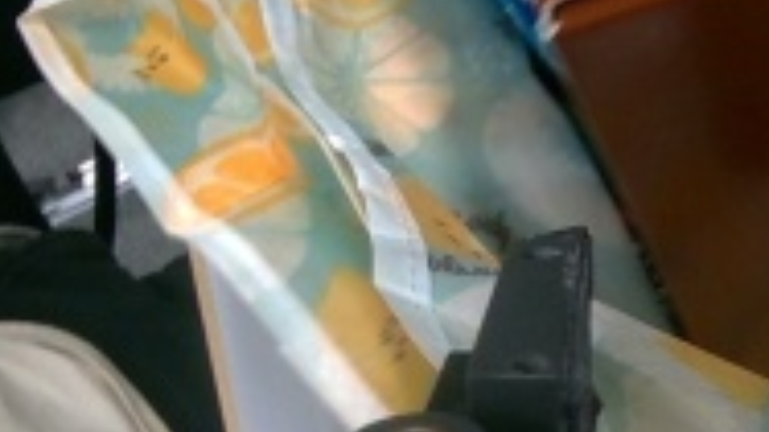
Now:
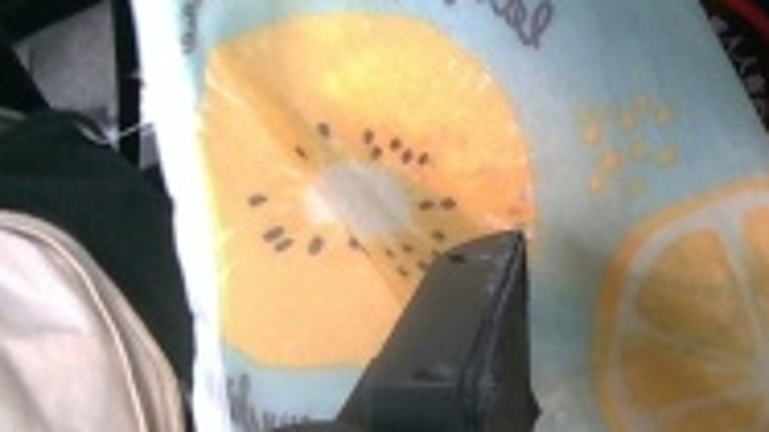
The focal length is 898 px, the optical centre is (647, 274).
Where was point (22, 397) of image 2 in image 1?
out of view
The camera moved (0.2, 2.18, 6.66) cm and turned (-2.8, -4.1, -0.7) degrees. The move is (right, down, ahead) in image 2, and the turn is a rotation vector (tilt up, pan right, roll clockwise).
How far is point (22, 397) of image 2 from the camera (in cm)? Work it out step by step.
Same point in image 1: out of view, so can't triangulate
Depth ≈ 22.1 cm
